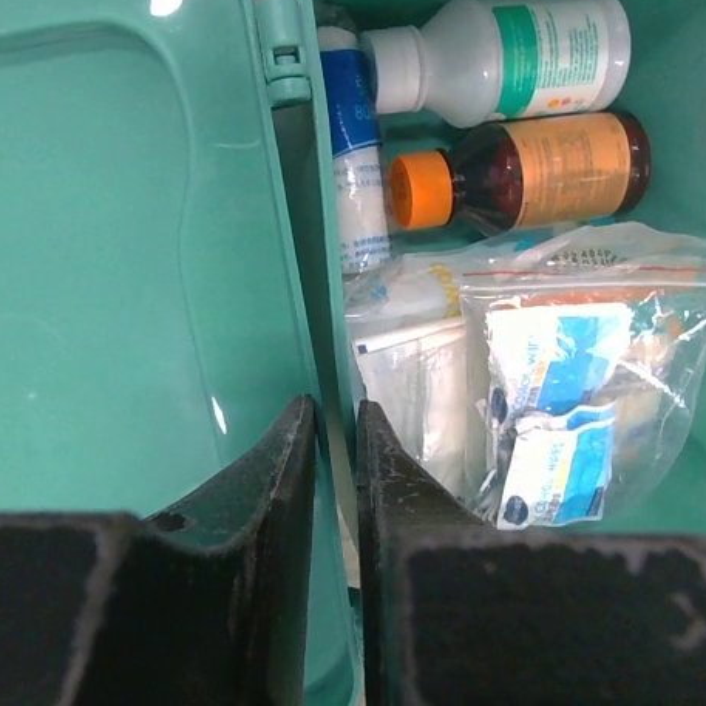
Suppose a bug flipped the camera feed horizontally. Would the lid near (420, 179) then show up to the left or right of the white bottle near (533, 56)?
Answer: right
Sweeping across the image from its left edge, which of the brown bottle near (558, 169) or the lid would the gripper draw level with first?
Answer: the lid
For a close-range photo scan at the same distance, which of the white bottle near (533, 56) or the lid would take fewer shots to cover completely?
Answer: the lid
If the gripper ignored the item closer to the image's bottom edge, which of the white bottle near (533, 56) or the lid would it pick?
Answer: the white bottle
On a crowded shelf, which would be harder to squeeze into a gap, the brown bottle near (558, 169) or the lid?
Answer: the brown bottle
